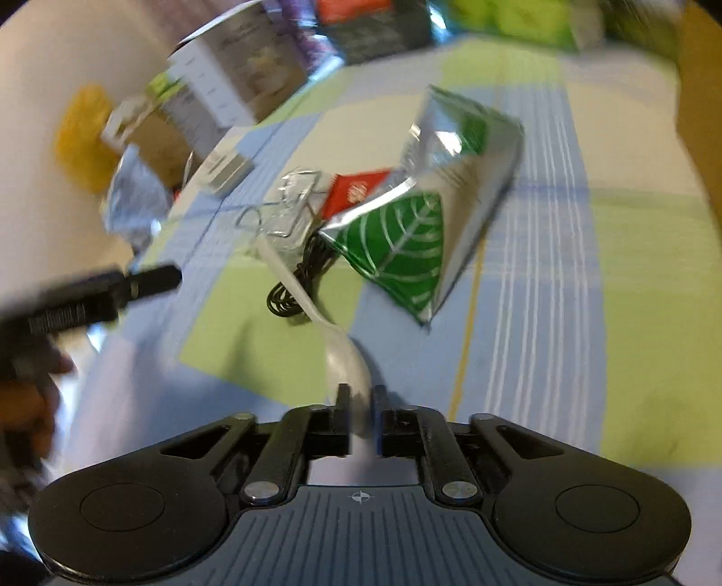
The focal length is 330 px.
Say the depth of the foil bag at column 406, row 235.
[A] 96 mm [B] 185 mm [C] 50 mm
[B]
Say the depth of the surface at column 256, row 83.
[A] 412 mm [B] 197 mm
[A]
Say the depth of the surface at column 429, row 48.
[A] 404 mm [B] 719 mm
[A]
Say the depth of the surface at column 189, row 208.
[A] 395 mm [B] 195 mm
[A]
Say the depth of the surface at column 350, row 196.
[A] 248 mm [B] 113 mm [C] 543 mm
[A]
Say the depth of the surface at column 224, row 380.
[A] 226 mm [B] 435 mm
[A]
